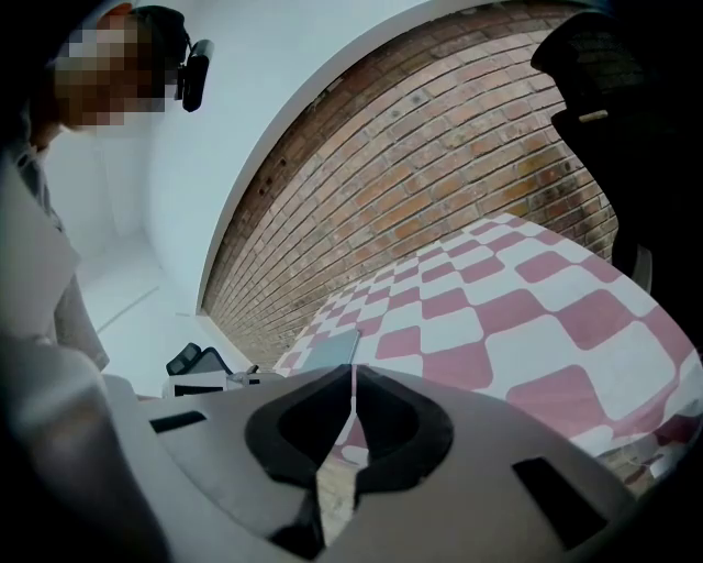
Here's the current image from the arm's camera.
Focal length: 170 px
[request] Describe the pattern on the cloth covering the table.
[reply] Pink and white checks
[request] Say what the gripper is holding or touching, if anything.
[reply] The gripper does not appear to be holding anything.
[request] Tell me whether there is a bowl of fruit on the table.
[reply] No, there isn't.
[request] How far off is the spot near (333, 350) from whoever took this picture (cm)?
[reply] 35.8 cm
